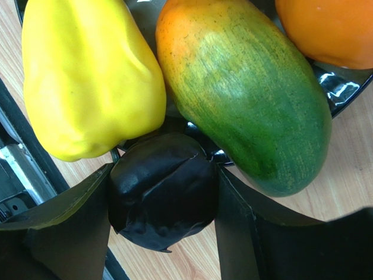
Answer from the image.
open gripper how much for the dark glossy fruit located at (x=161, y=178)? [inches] 2
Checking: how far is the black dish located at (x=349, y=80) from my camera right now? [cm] 13
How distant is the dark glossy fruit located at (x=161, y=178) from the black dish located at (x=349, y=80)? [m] 0.11
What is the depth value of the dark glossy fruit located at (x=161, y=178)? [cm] 12
